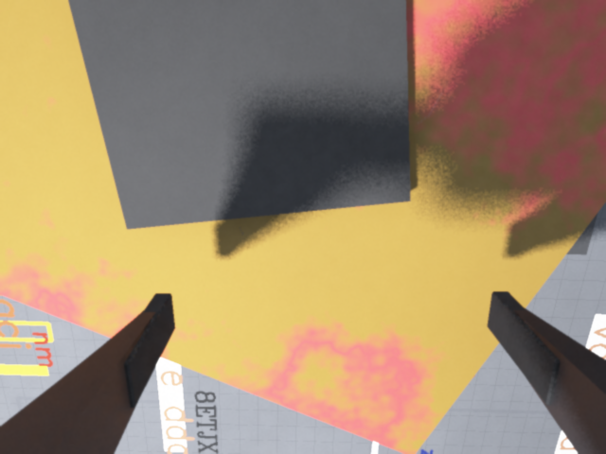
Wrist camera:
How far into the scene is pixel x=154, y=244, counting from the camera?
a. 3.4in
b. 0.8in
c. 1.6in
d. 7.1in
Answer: d
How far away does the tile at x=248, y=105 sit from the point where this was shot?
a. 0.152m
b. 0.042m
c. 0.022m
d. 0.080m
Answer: a
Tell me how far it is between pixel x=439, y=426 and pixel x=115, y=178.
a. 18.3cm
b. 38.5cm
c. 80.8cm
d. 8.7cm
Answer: a
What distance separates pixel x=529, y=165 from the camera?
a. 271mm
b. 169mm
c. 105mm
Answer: b
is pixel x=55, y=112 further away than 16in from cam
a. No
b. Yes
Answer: a
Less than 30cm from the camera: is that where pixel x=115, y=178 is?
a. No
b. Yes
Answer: b
